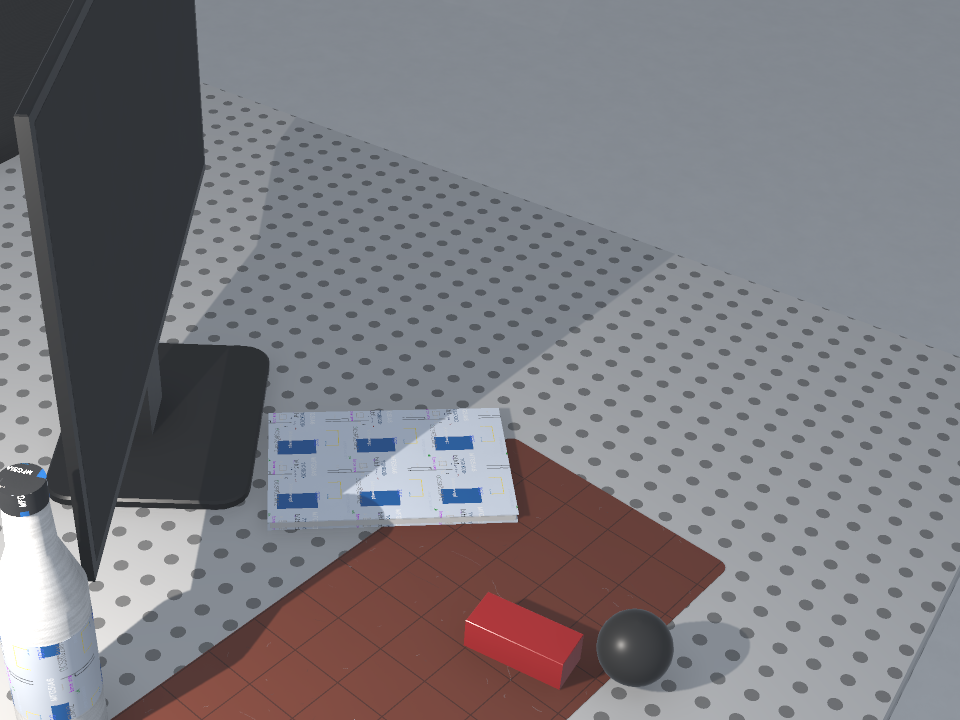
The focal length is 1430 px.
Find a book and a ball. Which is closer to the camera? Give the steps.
Book: at (388, 469), depth ≈ 122.8 cm
Ball: at (635, 647), depth ≈ 102.9 cm
Depths: 102.9 < 122.8
Closer: ball
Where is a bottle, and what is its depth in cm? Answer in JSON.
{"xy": [44, 609], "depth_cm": 89.8}
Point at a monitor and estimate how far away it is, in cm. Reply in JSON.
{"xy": [121, 270], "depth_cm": 103.5}
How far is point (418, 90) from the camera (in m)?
3.90
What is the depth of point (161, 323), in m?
1.22
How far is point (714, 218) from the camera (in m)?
3.45
